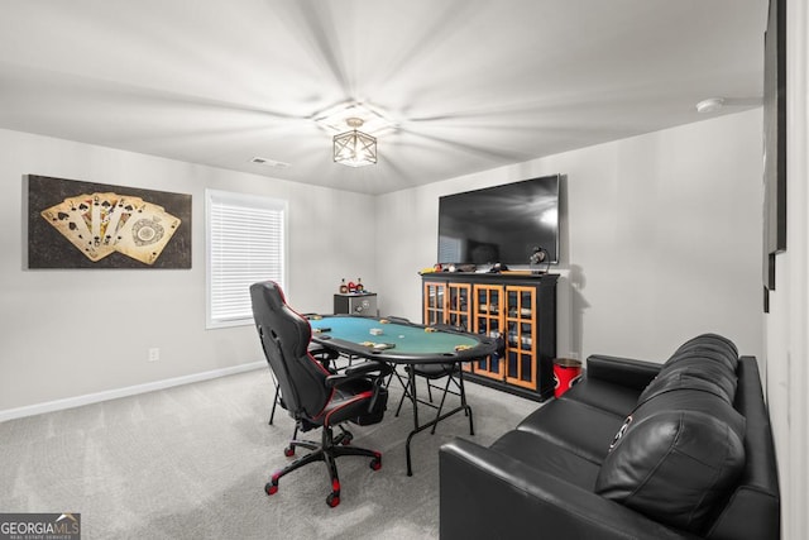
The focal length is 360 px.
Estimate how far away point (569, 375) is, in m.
3.547
